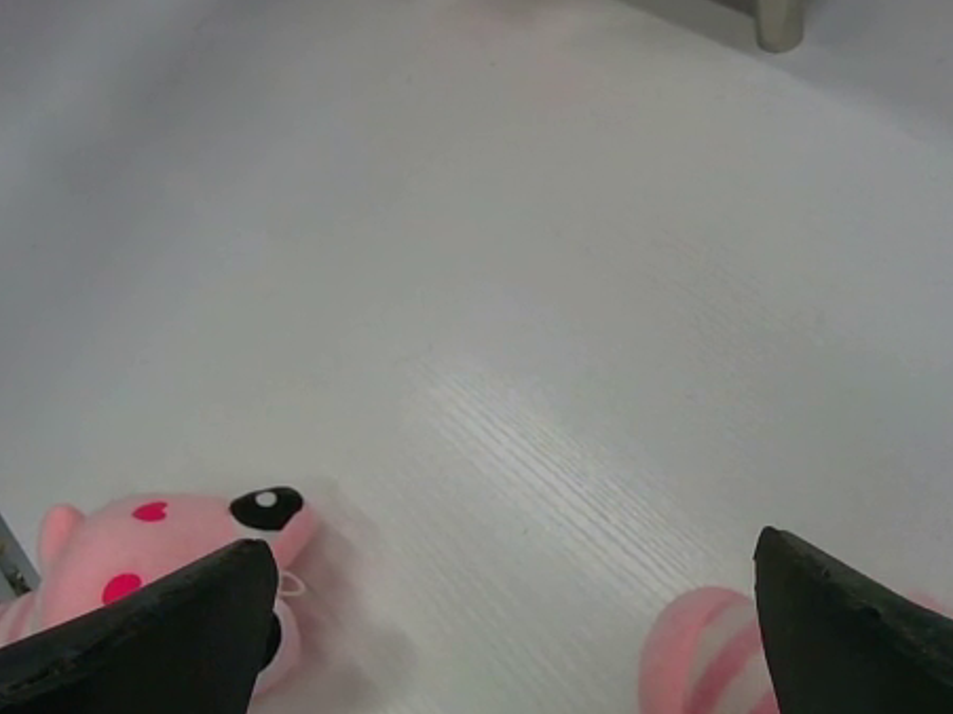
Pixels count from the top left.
Horizontally, the metal leg at 778,1 is offset from the gripper to the right.
Horizontally, the pink plush toy at 98,556 is offset from the gripper to the left.
Depth-wise, along the approach, the metal leg at 778,1 lies in front of the fingers by 33.8 centimeters.
Along the gripper's pointing direction, the pink plush toy at 98,556 lies ahead of the fingertips by 9.1 centimeters.
